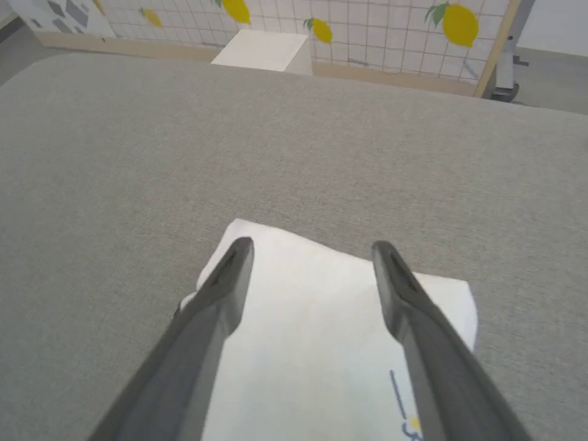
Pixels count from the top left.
distance camera the spot at pixel 98,253
Use mm. Roughly is fine.
=> About 263 mm
Depth of the white cloth @ 312,342 from the viewer, in mm? Roughly is fine.
=> About 180 mm
Calculate the distance from the white cloth @ 312,342 to the spot at pixel 511,363. Use mm. Roughly is fine.
=> About 121 mm
Say how far the spot at pixel 136,217 is from the spot at pixel 98,253. Use mm. Roughly is fine.
=> About 43 mm
